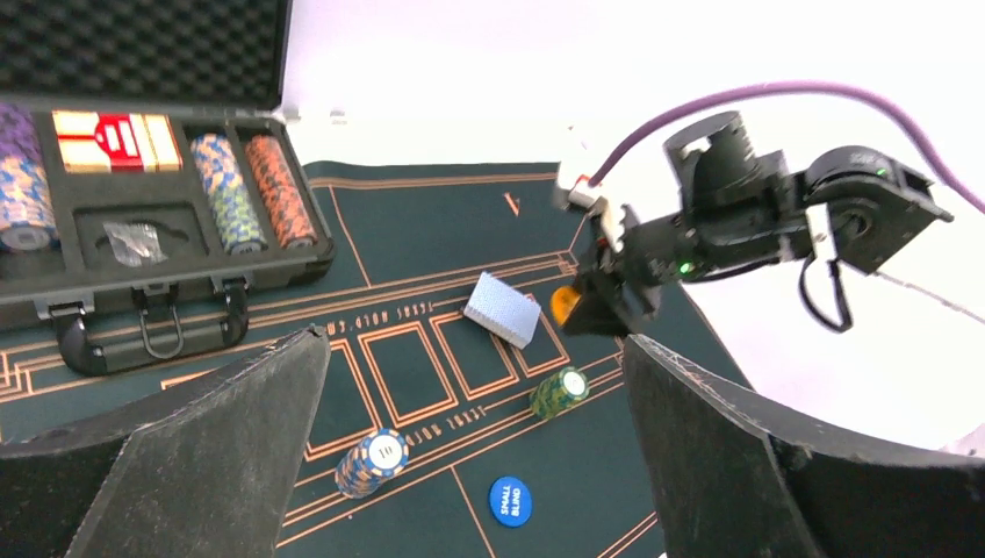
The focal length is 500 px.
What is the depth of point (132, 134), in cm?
47.9
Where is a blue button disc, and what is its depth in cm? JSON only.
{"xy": [511, 500], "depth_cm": 51.5}
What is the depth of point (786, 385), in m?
0.822
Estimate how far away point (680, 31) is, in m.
0.869
